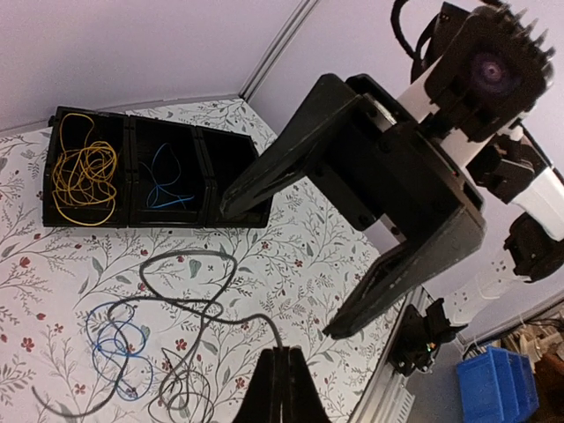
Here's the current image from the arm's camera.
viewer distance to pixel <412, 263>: 4.4 inches.
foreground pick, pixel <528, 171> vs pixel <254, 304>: Pixel <528, 171>.
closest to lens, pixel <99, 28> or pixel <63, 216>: Pixel <63, 216>.
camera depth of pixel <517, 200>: 9.2 inches.
